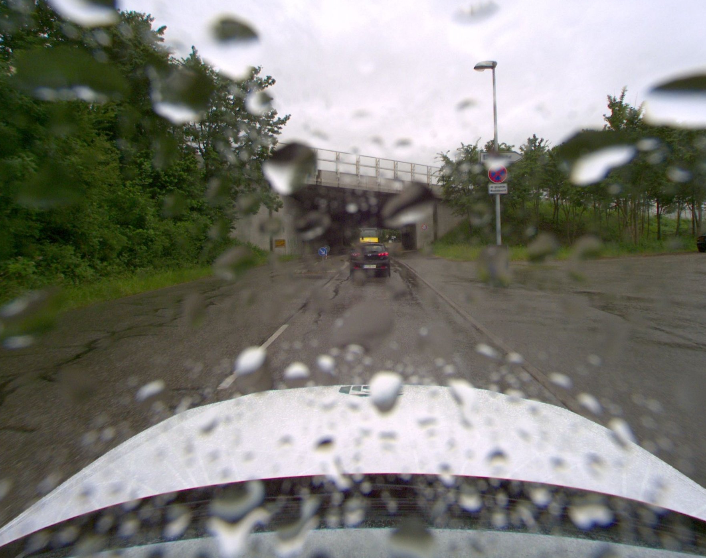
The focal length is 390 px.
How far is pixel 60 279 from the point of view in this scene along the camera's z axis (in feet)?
34.4

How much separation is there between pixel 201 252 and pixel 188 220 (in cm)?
209

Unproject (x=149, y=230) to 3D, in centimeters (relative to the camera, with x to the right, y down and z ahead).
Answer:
(-805, -195, 1554)

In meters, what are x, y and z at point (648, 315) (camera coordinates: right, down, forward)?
(5.46, 0.65, 7.07)

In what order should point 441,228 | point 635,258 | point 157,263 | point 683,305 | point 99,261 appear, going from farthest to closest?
point 441,228, point 635,258, point 157,263, point 99,261, point 683,305

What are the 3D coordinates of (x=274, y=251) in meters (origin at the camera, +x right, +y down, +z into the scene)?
(-7.16, -2.59, 35.63)

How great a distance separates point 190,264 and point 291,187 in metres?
24.1

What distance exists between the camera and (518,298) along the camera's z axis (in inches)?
369

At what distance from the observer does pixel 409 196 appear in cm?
4682

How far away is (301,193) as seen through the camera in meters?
42.8

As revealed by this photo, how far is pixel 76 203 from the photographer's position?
12.3m

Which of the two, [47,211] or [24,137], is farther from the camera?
[47,211]

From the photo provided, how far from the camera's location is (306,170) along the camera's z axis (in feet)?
127

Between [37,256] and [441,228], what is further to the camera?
[441,228]

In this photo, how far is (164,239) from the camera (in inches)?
648

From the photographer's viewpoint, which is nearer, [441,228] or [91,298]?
[91,298]

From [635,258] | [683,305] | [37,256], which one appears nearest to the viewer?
[683,305]

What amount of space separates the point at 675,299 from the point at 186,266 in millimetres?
17240

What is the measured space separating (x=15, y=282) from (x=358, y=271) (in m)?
10.3

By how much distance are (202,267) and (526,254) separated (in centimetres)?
1912

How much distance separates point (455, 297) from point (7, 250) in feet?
34.1

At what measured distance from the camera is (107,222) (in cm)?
1464

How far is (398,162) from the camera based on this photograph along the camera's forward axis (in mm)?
43487
